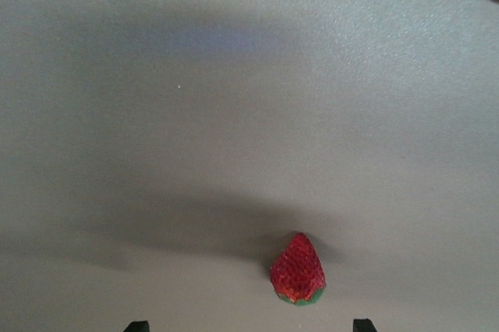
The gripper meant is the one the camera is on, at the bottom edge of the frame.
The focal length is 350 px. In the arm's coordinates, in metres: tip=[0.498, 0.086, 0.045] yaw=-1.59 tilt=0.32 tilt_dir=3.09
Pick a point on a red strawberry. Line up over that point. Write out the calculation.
Red strawberry: at (297, 275)
Where the gripper would land: (257, 262)
Gap right in the image ≈ 0.023 m
Gap up in the image ≈ 0.007 m, after correcting for the viewing angle (in raw pixels, the point is below the landing spot)
Image right, in the arm's axes = (cos(yaw), sin(yaw)) = (cos(-1.59), sin(-1.59)) = (-0.019, -1.000)
Image up, in the arm's axes = (-sin(yaw), cos(yaw)) = (1.000, -0.019)
Move = gap right · image right + gap up · image up = 0.023 · (-0.019, -1.000) + 0.007 · (1.000, -0.019) = (0.007, -0.023) m
New position = tip + move = (0.498, 0.086) + (0.007, -0.023) = (0.505, 0.063) m
Length of the move = √(0.007² + (-0.023)²) = 0.024 m
Lined up before the move (within 0.02 m)? 0.024 ≥ 0.02, so no
